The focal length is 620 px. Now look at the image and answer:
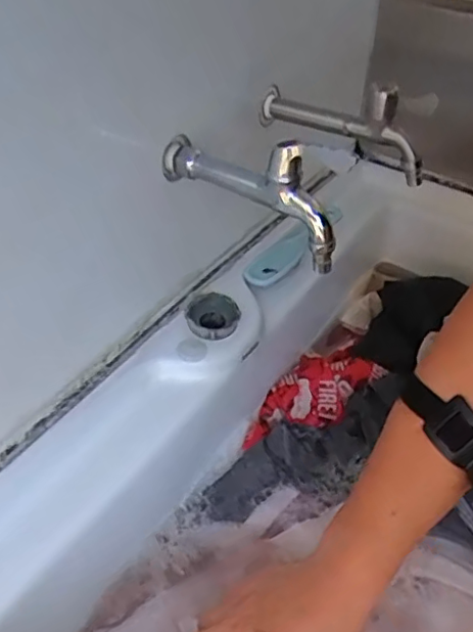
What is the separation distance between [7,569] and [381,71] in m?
0.783

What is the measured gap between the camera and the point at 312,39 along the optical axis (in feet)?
2.256

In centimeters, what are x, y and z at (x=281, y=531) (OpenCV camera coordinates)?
(4.4, 20.6, 57.9)

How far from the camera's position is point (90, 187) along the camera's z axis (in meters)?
0.552

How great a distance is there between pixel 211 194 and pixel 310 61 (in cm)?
19.2

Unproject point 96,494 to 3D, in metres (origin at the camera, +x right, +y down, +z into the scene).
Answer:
(-0.114, 0.147, 0.512)

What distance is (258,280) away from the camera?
2.195 feet

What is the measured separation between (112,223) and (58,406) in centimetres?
18.1

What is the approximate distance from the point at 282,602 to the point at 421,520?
11.5cm

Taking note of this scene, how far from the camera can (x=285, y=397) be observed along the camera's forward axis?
67.2 cm

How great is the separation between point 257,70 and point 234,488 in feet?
1.355

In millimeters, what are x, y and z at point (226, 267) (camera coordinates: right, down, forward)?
(-10, -53, 688)

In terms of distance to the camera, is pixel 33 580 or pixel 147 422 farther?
pixel 147 422

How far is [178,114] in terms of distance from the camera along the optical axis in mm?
567

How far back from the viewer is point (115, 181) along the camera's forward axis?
566 millimetres

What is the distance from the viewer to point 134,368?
57.4 cm

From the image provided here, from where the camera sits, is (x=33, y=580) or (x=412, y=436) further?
(x=33, y=580)

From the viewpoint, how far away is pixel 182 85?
0.553 meters

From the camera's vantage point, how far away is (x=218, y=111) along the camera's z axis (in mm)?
605

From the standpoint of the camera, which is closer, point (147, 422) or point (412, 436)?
point (412, 436)

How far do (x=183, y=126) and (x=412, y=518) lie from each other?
15.49 inches

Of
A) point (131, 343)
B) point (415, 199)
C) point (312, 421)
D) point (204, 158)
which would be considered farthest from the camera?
point (415, 199)

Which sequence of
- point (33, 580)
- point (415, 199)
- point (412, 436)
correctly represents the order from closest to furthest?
point (412, 436)
point (33, 580)
point (415, 199)
